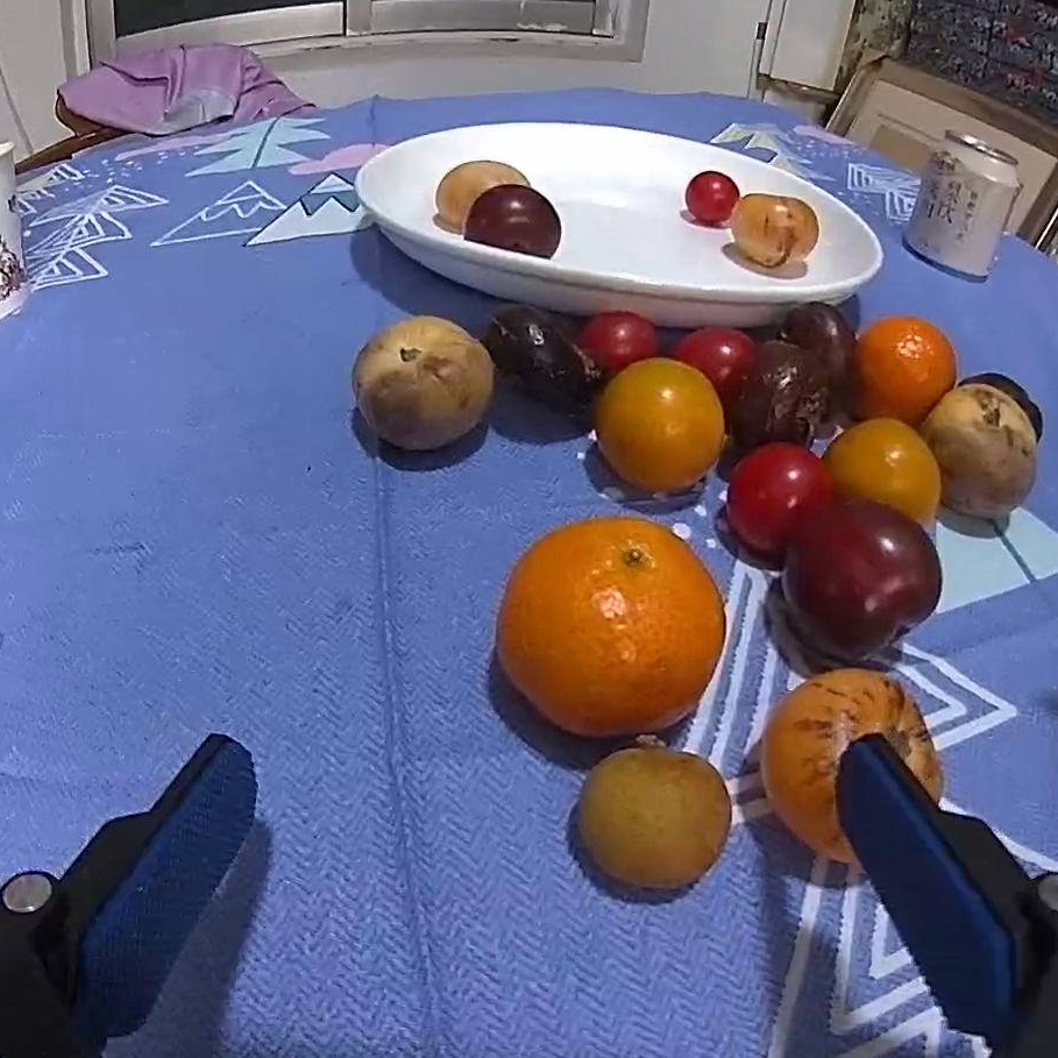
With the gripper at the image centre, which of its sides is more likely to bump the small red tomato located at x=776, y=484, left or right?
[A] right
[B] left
A
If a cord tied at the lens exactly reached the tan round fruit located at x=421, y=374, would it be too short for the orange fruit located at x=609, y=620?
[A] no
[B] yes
A
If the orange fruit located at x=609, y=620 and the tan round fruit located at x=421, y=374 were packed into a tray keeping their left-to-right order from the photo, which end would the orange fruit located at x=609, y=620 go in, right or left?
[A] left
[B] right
B
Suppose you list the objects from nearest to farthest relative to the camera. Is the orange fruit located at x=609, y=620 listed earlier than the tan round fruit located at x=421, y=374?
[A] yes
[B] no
A
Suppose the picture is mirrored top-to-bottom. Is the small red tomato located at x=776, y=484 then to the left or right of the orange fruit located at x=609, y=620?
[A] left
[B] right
B
